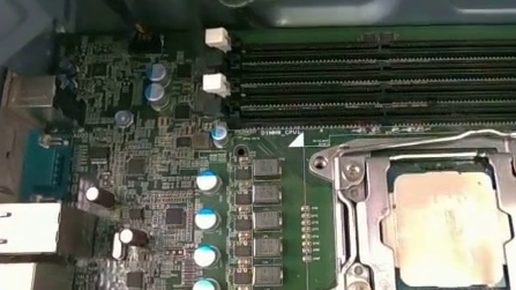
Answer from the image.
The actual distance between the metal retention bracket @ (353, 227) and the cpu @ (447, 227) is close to 35 millimeters.
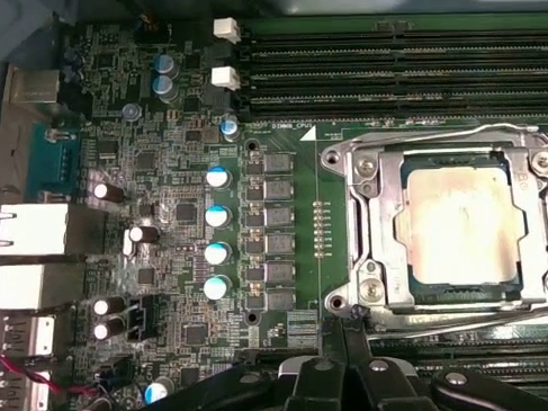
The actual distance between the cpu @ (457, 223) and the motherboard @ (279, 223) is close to 66 millimeters.
